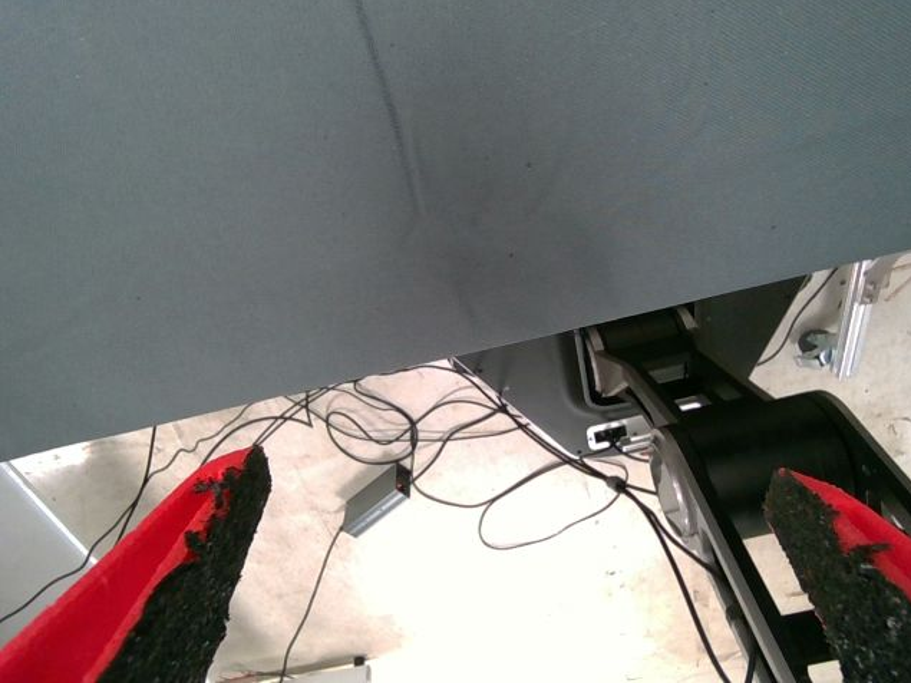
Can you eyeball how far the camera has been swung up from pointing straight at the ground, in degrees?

31 deg.

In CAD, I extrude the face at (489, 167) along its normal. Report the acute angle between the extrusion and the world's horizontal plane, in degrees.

90 deg.

